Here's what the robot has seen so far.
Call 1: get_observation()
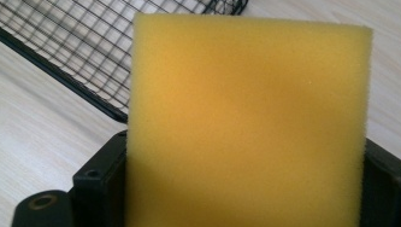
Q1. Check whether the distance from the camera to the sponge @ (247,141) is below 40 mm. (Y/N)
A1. N

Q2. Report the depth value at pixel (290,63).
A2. 66 mm or so.

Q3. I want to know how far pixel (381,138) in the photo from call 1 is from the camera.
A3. Close to 220 mm.

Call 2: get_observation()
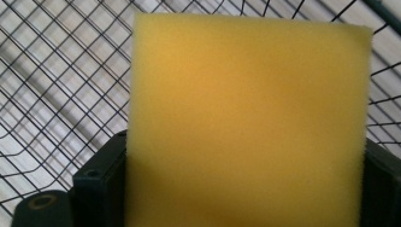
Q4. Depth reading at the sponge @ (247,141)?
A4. Approximately 68 mm.

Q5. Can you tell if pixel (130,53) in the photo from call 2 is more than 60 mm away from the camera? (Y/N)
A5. Y

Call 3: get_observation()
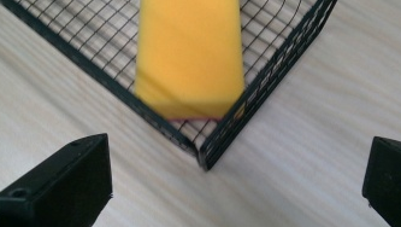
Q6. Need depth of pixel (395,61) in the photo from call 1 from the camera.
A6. 230 mm.

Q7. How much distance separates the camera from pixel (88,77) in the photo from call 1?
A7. Roughly 233 mm from the viewpoint.

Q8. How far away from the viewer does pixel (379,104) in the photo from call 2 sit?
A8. I'd estimate 147 mm.

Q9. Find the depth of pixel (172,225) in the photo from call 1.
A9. Maybe 70 mm.

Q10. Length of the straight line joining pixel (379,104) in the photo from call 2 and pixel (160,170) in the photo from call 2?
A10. 140 mm

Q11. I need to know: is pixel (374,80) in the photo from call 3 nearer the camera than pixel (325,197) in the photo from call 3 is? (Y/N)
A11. N

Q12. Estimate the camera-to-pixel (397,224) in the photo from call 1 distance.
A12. I'd say 62 mm.

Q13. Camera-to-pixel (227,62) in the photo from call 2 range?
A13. 67 mm, roughly.

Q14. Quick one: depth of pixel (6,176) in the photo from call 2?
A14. The camera is 148 mm from pixel (6,176) in the photo from call 2.

